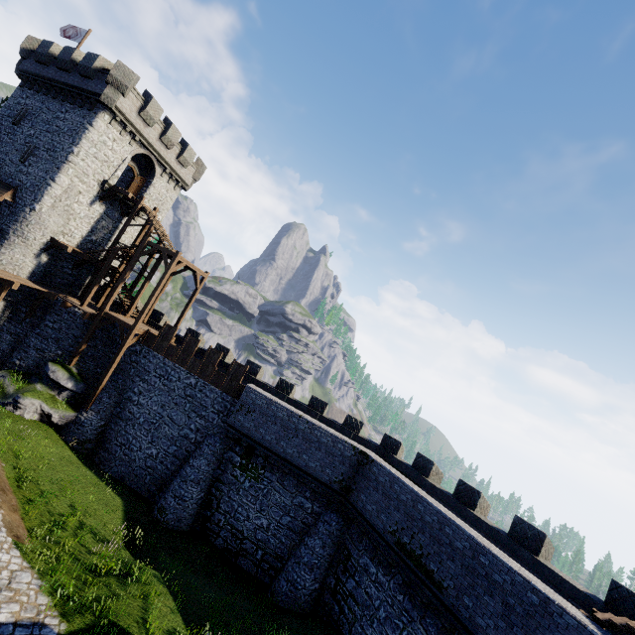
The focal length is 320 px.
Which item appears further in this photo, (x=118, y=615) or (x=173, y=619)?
(x=173, y=619)

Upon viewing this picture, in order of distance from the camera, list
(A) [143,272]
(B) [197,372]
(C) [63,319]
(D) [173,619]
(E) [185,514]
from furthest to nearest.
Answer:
(A) [143,272]
(C) [63,319]
(B) [197,372]
(E) [185,514]
(D) [173,619]

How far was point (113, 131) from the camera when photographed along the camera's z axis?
2470 centimetres

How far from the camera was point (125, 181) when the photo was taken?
32.1 m

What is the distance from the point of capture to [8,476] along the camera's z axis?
14.0m

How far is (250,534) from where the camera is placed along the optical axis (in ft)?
60.1

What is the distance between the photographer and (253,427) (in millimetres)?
19234

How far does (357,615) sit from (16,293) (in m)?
28.9

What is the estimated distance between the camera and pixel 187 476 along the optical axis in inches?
731

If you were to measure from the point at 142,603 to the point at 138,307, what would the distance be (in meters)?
20.5

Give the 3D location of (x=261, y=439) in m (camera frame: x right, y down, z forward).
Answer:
(-3.35, 7.27, 18.98)

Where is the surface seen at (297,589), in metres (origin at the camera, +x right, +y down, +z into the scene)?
(-1.01, 13.50, 15.73)

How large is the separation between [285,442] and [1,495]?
39.9 feet

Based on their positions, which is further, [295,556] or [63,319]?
[63,319]

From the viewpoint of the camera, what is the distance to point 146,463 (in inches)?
803

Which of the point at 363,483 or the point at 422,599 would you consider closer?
the point at 422,599

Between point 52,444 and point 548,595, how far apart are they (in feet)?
79.7

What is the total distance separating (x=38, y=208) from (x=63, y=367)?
11.5 metres

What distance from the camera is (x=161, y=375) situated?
21.6 metres

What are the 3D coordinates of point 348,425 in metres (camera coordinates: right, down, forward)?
(2.21, 7.60, 22.41)

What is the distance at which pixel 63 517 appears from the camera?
13.3m

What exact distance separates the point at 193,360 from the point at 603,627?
21.6m

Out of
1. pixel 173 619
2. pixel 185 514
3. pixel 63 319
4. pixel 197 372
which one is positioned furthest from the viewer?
pixel 63 319
